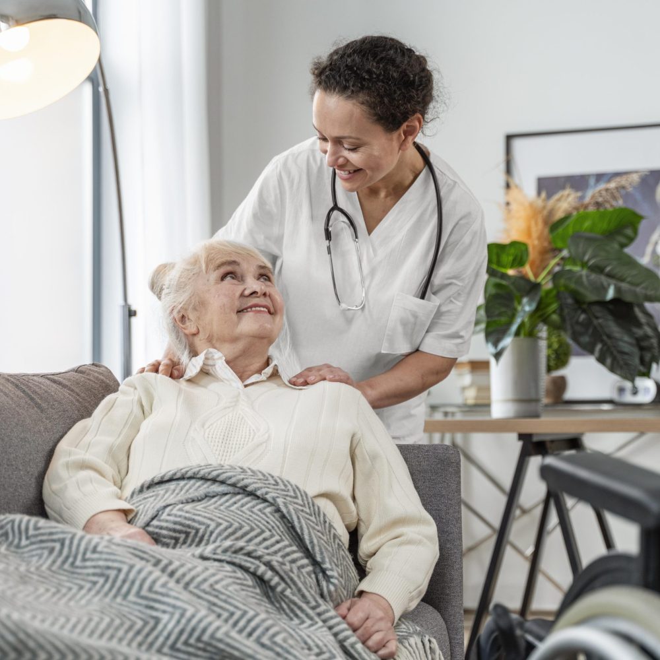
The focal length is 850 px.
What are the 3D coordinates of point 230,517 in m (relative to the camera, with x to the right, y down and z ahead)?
(-0.14, 0.26, 1.16)

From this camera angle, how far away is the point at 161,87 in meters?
2.86

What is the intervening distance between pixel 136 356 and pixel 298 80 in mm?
1368

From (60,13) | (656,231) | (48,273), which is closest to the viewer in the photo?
(60,13)

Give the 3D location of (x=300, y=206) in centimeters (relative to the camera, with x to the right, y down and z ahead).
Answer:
(-7, -28, 192)

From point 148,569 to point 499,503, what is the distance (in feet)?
8.05

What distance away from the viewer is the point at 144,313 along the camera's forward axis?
8.71 ft

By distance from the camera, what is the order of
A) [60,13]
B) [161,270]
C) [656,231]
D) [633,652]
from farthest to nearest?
[656,231] > [161,270] > [60,13] > [633,652]

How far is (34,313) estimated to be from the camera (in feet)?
8.53

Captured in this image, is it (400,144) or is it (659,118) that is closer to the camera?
(400,144)

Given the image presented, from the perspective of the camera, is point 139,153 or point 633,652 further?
point 139,153

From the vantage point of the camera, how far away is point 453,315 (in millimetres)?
1899

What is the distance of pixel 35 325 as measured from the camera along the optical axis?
2.61 metres

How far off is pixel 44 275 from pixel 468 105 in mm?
1707

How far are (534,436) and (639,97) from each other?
1433 millimetres

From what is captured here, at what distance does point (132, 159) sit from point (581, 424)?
166 cm

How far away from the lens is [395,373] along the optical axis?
1797 millimetres

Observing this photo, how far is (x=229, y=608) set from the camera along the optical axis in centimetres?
92

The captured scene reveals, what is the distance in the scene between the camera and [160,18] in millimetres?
2879

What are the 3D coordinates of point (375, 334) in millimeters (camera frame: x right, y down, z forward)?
(99, 11, 1866)

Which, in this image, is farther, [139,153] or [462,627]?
[139,153]

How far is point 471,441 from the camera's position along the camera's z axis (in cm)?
322

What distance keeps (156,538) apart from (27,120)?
183 cm
